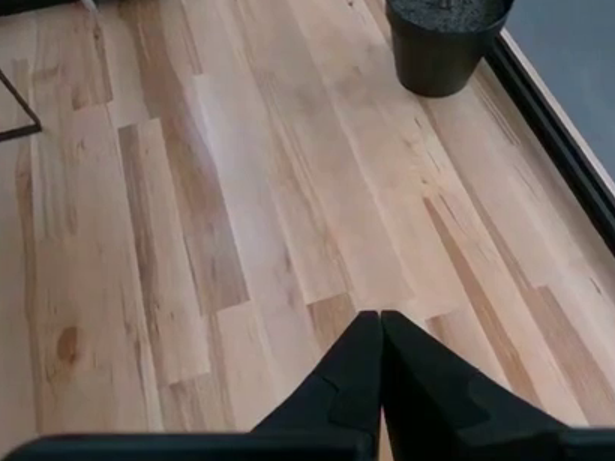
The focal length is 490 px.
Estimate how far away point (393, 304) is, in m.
0.425
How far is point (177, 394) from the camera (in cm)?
38.9
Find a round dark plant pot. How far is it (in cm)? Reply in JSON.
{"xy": [437, 56], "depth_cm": 47.5}
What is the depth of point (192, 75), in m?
0.557
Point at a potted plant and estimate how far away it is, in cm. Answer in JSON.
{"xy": [446, 11], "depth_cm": 47.1}
